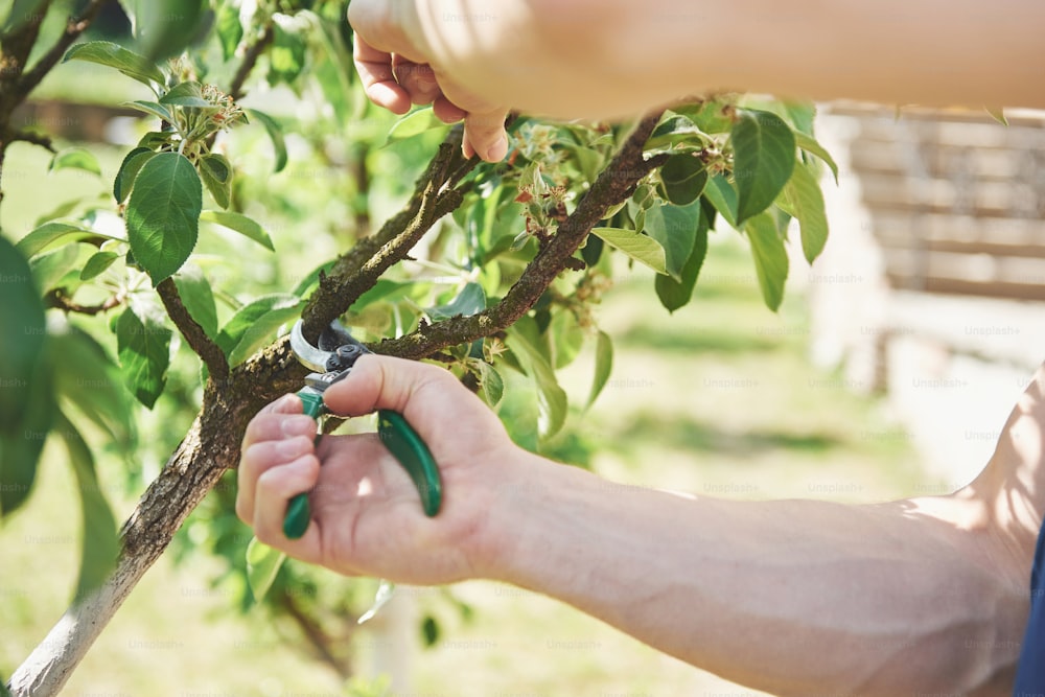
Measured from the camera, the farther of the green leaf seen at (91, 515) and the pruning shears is the pruning shears.
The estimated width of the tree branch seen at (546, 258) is 1.8 cm.
